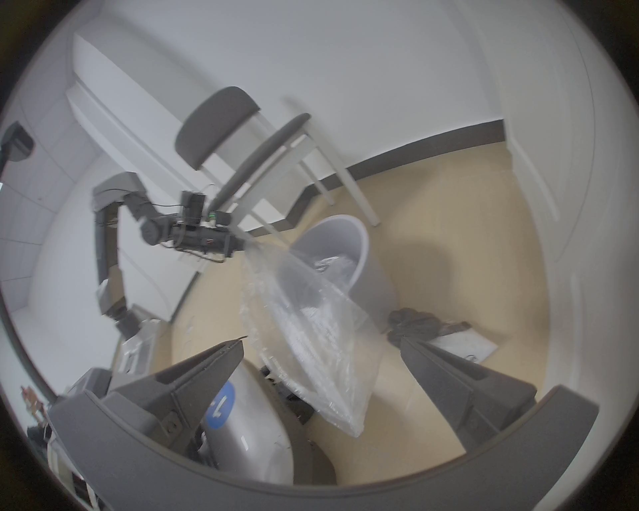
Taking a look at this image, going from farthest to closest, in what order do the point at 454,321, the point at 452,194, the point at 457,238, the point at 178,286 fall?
the point at 178,286 > the point at 452,194 > the point at 457,238 > the point at 454,321

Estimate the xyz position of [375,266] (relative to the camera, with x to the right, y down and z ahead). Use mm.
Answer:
(95, 18, 285)

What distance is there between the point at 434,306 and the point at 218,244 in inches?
19.63

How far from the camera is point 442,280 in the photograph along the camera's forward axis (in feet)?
1.19

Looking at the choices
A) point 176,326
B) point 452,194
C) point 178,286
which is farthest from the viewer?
point 178,286

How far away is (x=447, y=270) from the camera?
1.197 feet

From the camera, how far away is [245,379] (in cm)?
25.8

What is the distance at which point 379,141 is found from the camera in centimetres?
66.5

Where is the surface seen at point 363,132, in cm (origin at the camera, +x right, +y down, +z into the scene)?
(19.7, -55.6, 66.1)

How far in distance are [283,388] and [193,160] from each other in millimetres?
866

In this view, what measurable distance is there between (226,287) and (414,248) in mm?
1393

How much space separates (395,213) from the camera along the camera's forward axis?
0.59m

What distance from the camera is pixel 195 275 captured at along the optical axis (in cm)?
256.2

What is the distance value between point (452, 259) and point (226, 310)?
1.26m

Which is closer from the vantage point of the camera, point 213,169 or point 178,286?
point 213,169

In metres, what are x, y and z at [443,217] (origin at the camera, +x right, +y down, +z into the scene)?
(0.375, -0.118, 0.446)

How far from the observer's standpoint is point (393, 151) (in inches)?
26.79

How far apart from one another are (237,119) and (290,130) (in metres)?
0.42

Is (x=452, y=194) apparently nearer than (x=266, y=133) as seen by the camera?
Yes

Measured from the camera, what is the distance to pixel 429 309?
34.8cm

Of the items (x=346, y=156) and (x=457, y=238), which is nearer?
(x=457, y=238)

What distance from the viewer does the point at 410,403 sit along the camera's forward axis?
257mm

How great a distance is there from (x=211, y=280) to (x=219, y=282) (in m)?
0.41
